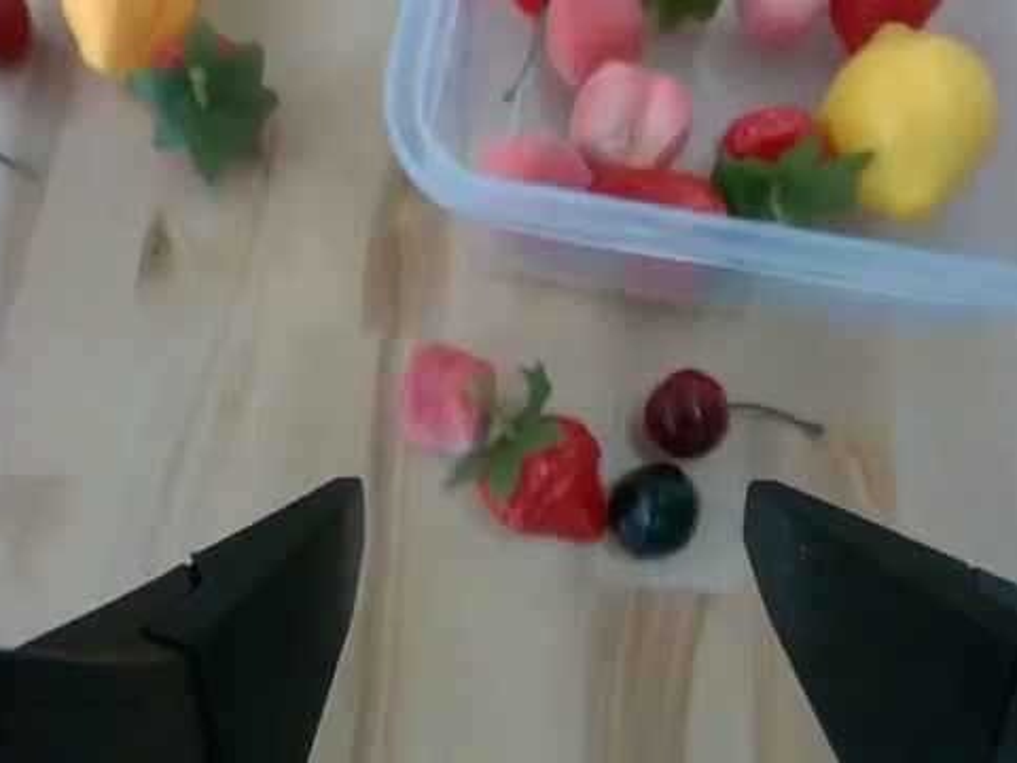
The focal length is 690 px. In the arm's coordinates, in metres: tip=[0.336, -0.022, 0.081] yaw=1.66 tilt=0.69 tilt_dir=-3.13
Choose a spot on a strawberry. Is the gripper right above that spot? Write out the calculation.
Strawberry: at (545, 477)
Where the gripper would land: (516, 557)
Gap right in the picture ≈ 0.004 m
Gap up in the picture ≈ 0.016 m
Picture right, in the arm's axes = (cos(yaw), sin(yaw)) = (cos(1.66), sin(1.66)) = (-0.089, 0.996)
Picture up, in the arm's axes = (-sin(yaw), cos(yaw)) = (-0.996, -0.089)
Move = gap right × picture right + gap up × picture up = 0.004 × (-0.089, 0.996) + 0.016 × (-0.996, -0.089) = (-0.016, 0.003) m
Target = tip + move = (0.336, -0.022) + (-0.016, 0.003) = (0.320, -0.019) m
Length of the move = √((-0.016)² + 0.003²) = 0.016 m
Lined up (within 0.02 m)? 0.016 < 0.02, so yes
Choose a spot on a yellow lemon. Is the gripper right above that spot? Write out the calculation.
Yellow lemon: at (910, 117)
Where the gripper would land: (516, 557)
Gap right in the picture ≈ 0.099 m
Gap up in the picture ≈ 0.108 m
Picture right, in the arm's axes = (cos(yaw), sin(yaw)) = (cos(1.66), sin(1.66)) = (-0.089, 0.996)
Picture up, in the arm's axes = (-sin(yaw), cos(yaw)) = (-0.996, -0.089)
Move = gap right × picture right + gap up × picture up = 0.099 × (-0.089, 0.996) + 0.108 × (-0.996, -0.089) = (-0.116, 0.089) m
Target = tip + move = (0.336, -0.022) + (-0.116, 0.089) = (0.220, 0.067) m
Length of the move = √((-0.116)² + 0.089²) = 0.146 m
Lined up (within 0.02 m)? 0.146 ≥ 0.02, so no
